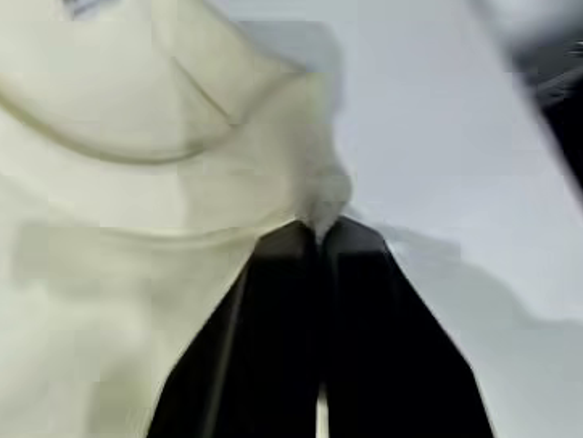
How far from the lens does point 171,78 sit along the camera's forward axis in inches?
5.33

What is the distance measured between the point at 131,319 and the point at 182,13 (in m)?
0.082

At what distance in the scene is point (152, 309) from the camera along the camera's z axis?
0.124 meters

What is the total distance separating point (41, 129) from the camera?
139 millimetres

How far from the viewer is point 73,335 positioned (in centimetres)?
12.8

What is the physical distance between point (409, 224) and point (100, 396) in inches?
3.50

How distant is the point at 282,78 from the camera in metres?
0.133

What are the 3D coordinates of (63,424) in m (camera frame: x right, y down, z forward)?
(-0.053, 0.049, 0.125)

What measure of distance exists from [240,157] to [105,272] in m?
0.045

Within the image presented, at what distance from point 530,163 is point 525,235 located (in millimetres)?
23

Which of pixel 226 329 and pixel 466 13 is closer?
pixel 226 329

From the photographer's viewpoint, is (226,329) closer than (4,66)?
Yes

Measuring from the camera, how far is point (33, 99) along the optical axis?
0.141 meters

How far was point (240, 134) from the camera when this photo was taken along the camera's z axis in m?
0.128

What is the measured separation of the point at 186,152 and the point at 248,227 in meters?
0.026

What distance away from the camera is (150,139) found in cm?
13.3

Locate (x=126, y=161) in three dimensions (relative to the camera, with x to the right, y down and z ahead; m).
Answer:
(-0.041, -0.015, 0.132)

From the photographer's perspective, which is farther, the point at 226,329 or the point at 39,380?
the point at 39,380

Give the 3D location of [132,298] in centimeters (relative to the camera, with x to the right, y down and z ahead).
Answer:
(-3.8, 2.0, 12.6)

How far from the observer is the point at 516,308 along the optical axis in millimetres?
131
